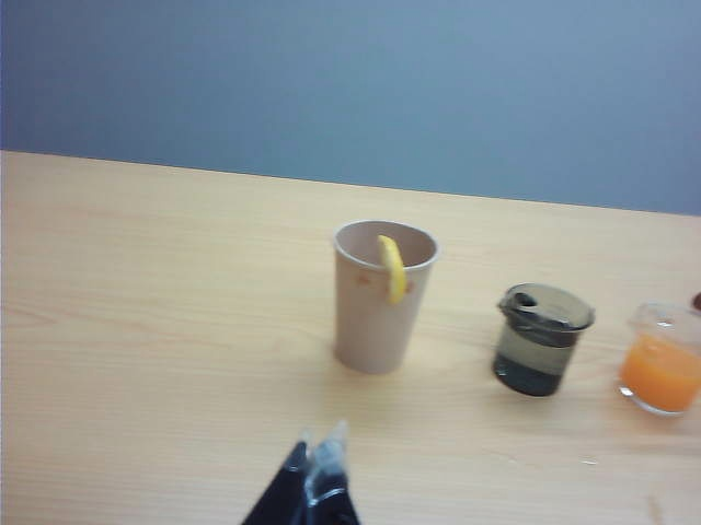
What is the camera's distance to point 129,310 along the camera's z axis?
392mm

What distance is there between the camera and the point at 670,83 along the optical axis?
64.9 centimetres

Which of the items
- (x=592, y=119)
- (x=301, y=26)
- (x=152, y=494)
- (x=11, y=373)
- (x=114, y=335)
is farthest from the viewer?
(x=592, y=119)

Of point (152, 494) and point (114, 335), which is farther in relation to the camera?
point (114, 335)

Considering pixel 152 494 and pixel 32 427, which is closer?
pixel 152 494

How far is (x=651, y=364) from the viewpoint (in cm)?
34.3

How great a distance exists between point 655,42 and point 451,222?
34.1 cm

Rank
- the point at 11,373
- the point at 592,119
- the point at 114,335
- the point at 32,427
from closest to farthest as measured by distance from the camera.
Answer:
1. the point at 32,427
2. the point at 11,373
3. the point at 114,335
4. the point at 592,119

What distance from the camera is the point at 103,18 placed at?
609 mm

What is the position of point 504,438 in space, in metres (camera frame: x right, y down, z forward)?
(0.091, 0.110, 0.315)

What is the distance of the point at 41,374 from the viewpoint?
0.321 meters

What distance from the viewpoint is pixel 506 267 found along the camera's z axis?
53.0 cm

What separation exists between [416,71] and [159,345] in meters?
0.469

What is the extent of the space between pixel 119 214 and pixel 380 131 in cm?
34.3

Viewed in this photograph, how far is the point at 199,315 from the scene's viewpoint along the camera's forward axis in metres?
0.395

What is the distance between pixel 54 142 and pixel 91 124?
0.062 metres

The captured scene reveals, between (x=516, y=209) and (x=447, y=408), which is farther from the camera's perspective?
(x=516, y=209)

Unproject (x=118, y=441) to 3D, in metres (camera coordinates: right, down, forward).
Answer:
(-0.136, 0.100, 0.282)

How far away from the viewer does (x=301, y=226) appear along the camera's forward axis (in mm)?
568

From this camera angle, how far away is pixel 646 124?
0.675m

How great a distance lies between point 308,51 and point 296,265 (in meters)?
0.305

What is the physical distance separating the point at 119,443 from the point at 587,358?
0.340 metres

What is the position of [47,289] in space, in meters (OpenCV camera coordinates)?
(-0.254, 0.021, 0.406)
